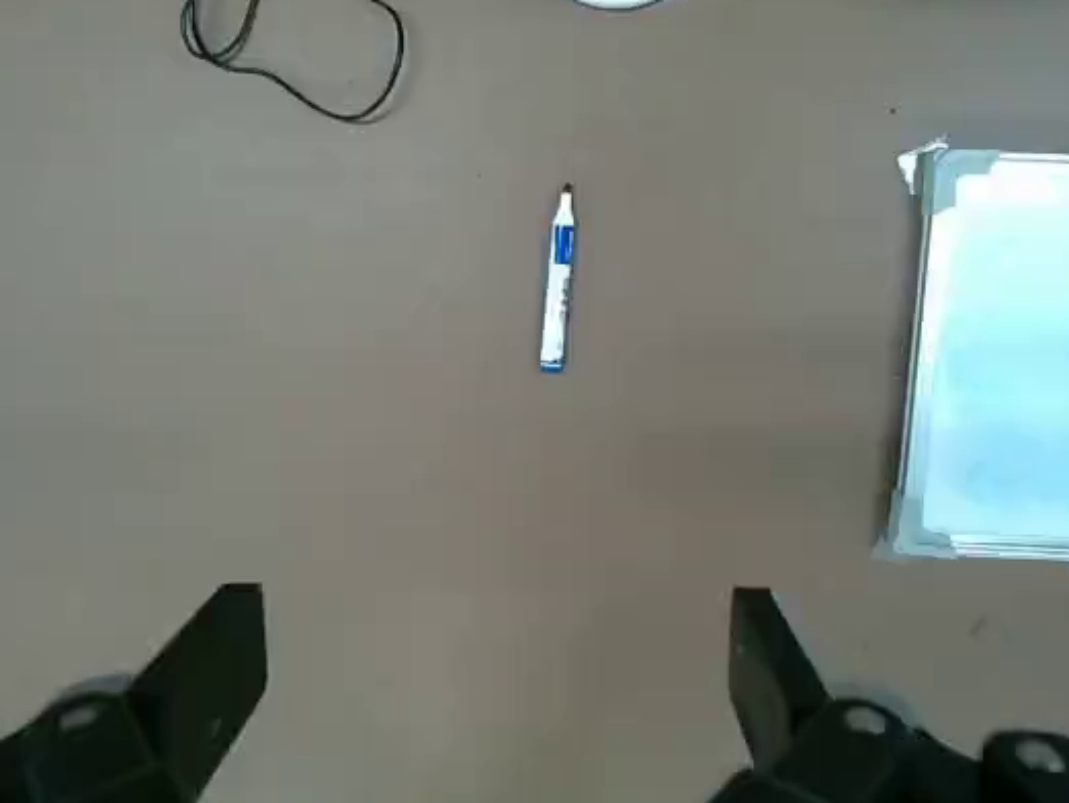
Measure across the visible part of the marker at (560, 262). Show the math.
Physical span ≈ 13.8 cm
Opposite edges: (551, 372), (567, 184)
Apparent span = sqrt((567 - 551)^2 + (372 - 184)^2) = 189 px
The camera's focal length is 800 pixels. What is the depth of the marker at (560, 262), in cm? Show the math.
Distance = focal length * physical span / apparent span = 800 * 13.8 / 189 = 58.4 cm
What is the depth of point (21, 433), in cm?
62.0
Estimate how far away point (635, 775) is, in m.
0.63
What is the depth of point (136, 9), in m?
0.58
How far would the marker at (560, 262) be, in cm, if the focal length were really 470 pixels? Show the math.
Distance = focal length * physical span / apparent span = 470 * 13.8 / 189 = 34.3 cm
